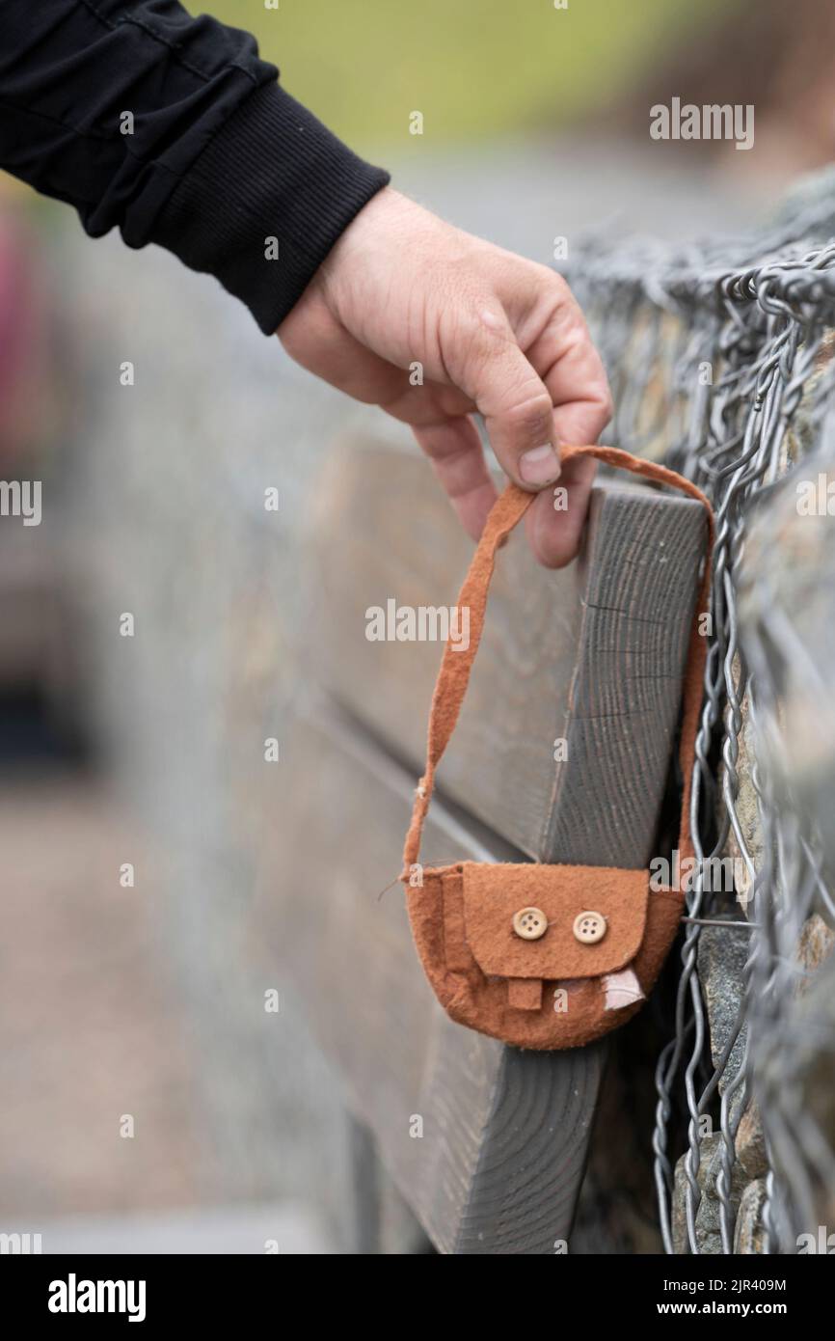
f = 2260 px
For this image, determine the depth of the ribbed cuff at (267, 204). Answer: ~101.7 centimeters
Whats the length of the purse flap at (557, 916) Answer: ~7.3 centimeters
the brown felt purse at (542, 910) how wide Answer: ~11.3 centimeters
How wide must the gripper open to fit around the ribbed cuff at (267, 204)? Answer: ~8.5 centimeters
